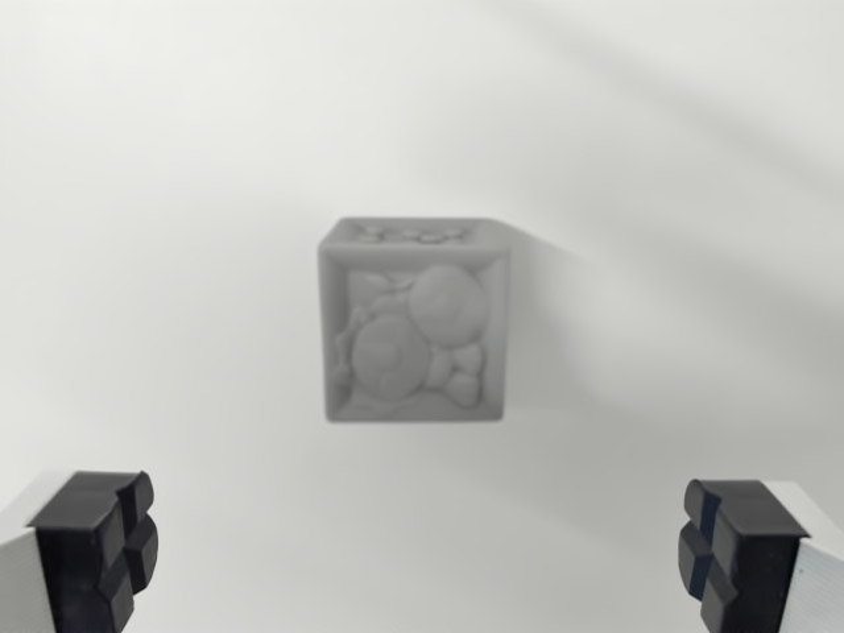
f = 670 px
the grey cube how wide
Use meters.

0.052m

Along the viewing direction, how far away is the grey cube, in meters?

0.188m

